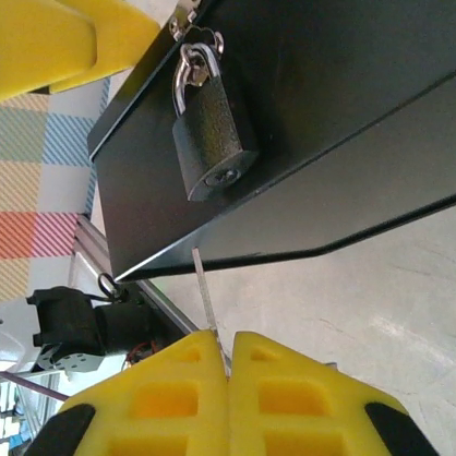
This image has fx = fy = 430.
Q1. Measure longest side of the padlock at (x=212, y=129). Report lengths in inches. Digits only.
A1. 2.0

Q2. What's the camera depth reading for the padlock at (x=212, y=129) in inches? Digits only.
A2. 5.3

